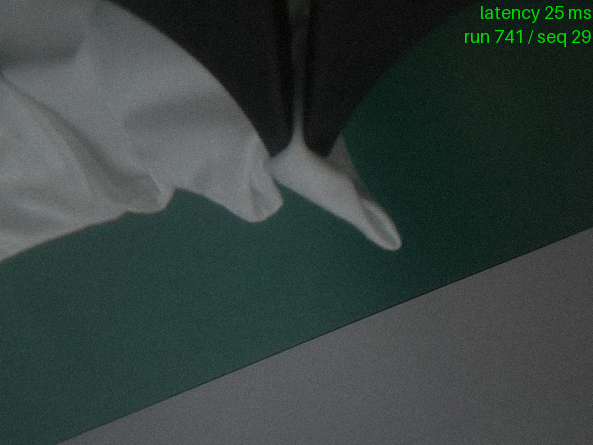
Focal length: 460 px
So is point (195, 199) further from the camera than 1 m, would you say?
no

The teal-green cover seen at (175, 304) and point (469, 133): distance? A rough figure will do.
about 0.35 m

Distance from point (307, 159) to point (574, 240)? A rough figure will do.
about 0.53 m

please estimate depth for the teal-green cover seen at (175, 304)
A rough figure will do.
about 0.50 m

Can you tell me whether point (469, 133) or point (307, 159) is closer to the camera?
point (307, 159)

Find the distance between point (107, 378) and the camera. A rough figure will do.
about 0.54 m

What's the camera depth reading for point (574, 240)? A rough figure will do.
about 0.54 m

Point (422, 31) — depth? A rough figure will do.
about 0.07 m

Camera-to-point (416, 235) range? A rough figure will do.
about 0.50 m

